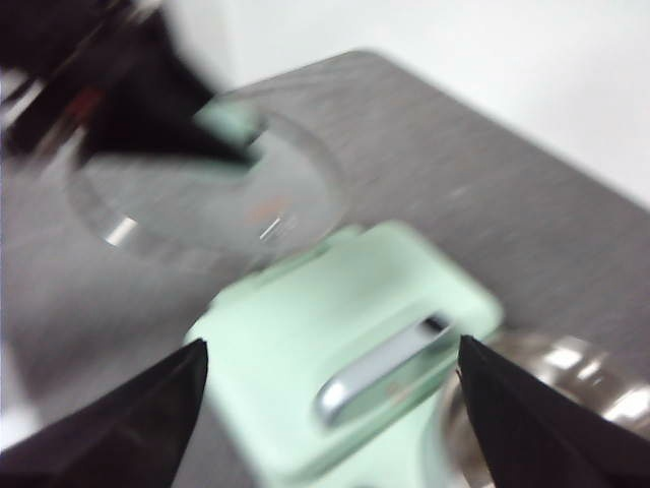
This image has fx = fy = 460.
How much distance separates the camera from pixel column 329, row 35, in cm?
104.6 cm

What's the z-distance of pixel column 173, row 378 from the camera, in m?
0.099 m

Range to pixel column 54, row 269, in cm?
56.1 cm

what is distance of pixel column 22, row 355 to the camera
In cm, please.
48.4 cm

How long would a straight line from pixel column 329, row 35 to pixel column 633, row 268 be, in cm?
79.0 cm

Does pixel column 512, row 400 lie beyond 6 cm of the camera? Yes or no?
Yes

